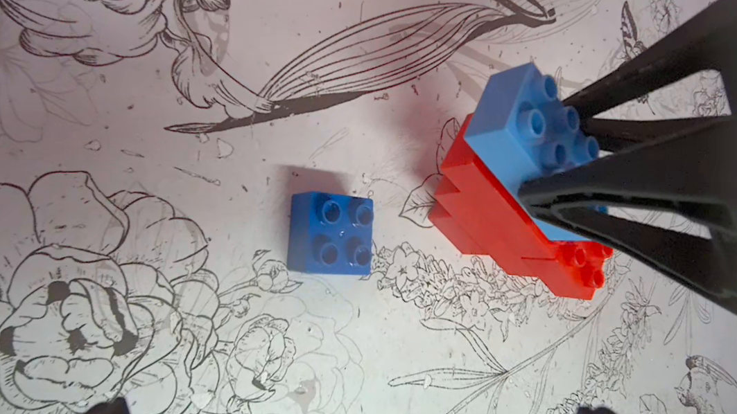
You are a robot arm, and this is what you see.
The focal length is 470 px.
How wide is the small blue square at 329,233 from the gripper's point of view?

My estimate is 3.6 cm.

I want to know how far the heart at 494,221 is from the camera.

It's 21.4 cm away.

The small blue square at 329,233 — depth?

19.4 cm or so.

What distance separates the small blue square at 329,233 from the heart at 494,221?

~7.7 cm

